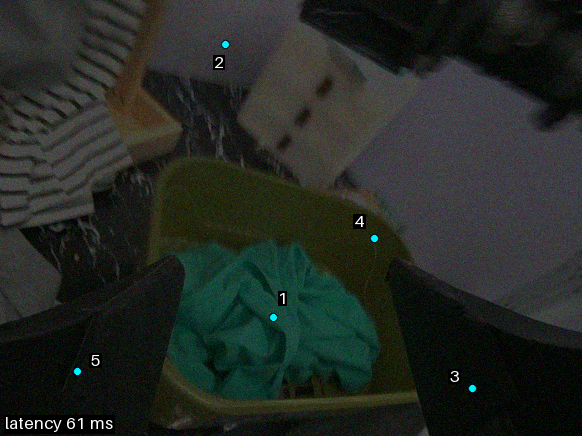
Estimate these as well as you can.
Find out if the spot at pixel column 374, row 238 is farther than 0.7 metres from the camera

No

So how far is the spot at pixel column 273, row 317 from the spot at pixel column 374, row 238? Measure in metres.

0.257 metres

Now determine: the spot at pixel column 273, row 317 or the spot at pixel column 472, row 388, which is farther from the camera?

The spot at pixel column 273, row 317

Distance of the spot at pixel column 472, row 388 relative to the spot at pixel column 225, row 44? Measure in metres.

0.886 metres

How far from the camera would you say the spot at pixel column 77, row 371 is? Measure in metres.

0.075 metres

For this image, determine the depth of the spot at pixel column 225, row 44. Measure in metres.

0.820 metres

